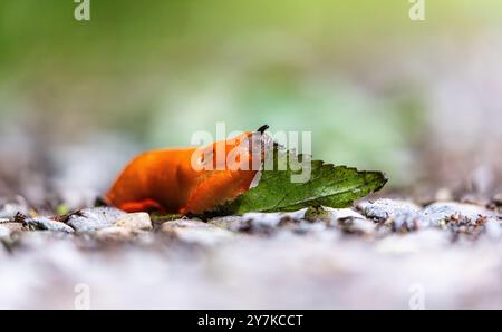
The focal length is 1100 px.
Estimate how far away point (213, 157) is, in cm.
39.7
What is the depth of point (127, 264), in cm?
32.4
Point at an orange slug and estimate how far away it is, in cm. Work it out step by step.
Pixel: (186, 179)
Edges: (104, 197), (261, 155)
Size in the image = √((261 - 104)² + (197 - 155)²) = 163 px
Physical size ≈ 6.2 cm
Depth = focal length × physical size / size in the image = 1100 × 6.2 / 163 = 41.8 cm
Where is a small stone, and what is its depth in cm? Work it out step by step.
Pixel: (196, 232)
Edges: (162, 227), (232, 237)
Size in the image = √((232 - 162)² + (237 - 227)²) = 71 px
Physical size ≈ 2.3 cm
Depth = focal length × physical size / size in the image = 1100 × 2.3 / 71 = 35.6 cm
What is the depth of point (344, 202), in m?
0.39
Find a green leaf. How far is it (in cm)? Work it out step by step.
Pixel: (306, 193)
Edges: (216, 208), (384, 177)
Size in the image = √((384 - 216)² + (208 - 177)²) = 171 px
Physical size ≈ 6.1 cm
Depth = focal length × physical size / size in the image = 1100 × 6.1 / 171 = 39.2 cm
